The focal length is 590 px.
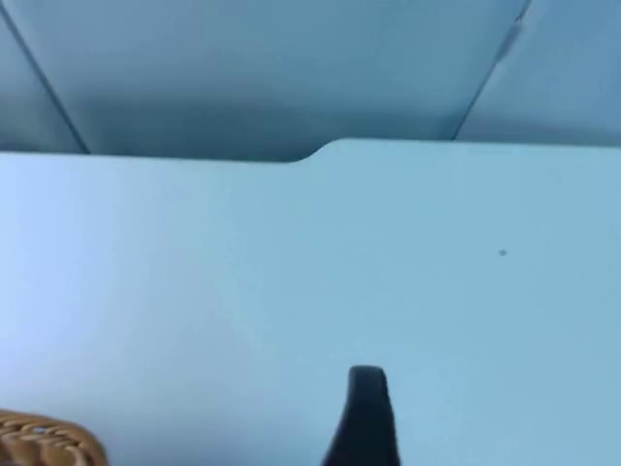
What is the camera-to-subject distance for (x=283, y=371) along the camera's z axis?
51.6 cm

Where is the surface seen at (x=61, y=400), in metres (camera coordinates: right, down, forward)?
(-0.207, 0.126, 0.498)

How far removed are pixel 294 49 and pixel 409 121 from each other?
15.4cm

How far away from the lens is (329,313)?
53.7cm

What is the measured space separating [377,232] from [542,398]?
20.6 centimetres

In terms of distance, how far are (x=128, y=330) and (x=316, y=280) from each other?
0.567ft

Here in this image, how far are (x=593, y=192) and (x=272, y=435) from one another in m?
0.391

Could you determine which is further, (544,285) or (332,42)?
(544,285)

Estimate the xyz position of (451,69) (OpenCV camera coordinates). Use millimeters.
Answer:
(127, -162, 532)

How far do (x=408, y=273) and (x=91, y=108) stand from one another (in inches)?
14.04

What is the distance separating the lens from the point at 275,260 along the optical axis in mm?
552

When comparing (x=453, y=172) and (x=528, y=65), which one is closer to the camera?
(x=528, y=65)

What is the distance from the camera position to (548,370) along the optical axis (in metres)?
0.529

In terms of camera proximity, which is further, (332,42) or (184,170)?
(184,170)

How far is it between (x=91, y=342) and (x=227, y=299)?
0.398 feet

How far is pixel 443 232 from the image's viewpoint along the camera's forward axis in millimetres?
571

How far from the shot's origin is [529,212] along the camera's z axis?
58.3cm

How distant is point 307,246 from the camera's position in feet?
1.832

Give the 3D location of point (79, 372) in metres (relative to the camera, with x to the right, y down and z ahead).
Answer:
(-0.196, 0.104, 0.507)

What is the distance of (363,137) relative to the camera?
25.02 inches

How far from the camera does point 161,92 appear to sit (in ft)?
1.894
